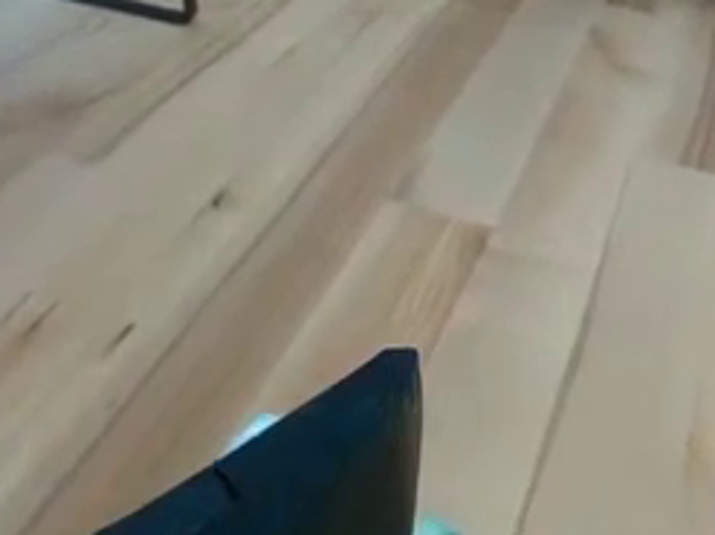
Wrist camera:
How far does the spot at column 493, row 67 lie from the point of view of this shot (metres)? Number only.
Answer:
0.46
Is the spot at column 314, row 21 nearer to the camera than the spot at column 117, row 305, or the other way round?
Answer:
spot at column 117, row 305
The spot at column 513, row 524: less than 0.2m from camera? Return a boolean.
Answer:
False
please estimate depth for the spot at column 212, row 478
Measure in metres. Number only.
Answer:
0.08
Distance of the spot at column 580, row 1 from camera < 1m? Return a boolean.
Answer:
True
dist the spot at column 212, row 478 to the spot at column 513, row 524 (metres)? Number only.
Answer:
0.20
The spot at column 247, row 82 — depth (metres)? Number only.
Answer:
0.44
